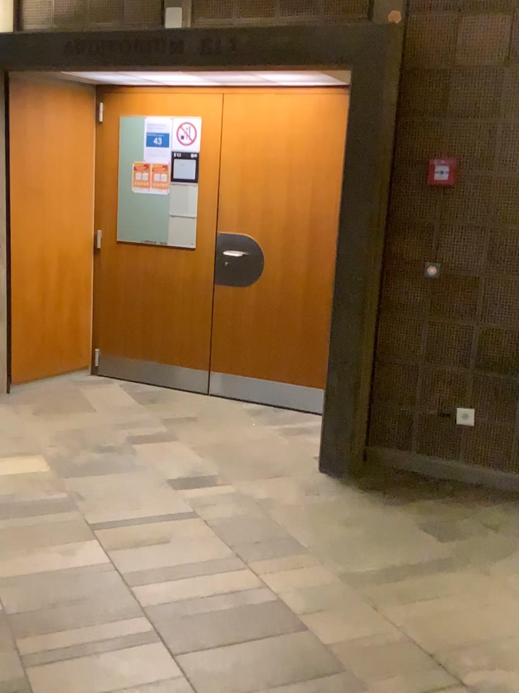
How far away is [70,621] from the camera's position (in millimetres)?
2739

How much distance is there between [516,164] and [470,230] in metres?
0.39

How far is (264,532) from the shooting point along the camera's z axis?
141 inches

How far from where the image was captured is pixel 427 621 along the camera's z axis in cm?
295

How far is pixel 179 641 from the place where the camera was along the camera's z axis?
2692 mm

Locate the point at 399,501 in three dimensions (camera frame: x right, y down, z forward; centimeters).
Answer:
(68, 76, 407)

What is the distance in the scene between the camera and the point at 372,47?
13.1ft

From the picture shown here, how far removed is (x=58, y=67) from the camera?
4.69 m

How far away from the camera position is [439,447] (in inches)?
177

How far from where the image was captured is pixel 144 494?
154 inches

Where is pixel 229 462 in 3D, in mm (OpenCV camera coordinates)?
(-163, 629, 4451)

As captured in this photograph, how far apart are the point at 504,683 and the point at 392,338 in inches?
85.1

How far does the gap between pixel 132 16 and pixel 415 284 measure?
2.27 meters

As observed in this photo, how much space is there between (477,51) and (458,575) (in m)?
2.48

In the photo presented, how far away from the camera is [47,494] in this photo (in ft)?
12.5

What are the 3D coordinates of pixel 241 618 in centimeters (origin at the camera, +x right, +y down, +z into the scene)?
(-6, 94, 287)

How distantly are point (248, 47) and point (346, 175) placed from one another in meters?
0.84
